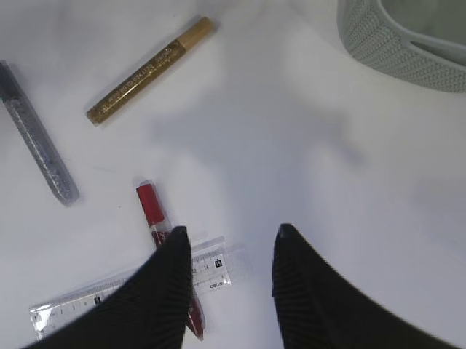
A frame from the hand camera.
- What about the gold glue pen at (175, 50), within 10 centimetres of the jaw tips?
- Nope
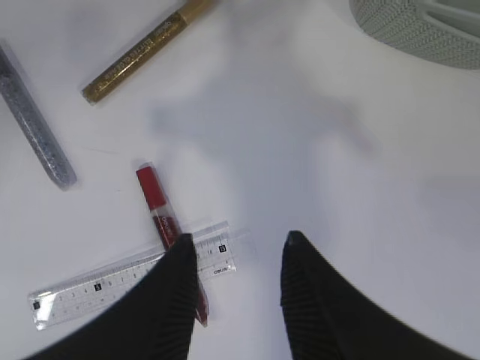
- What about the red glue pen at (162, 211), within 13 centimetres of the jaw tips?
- Nope
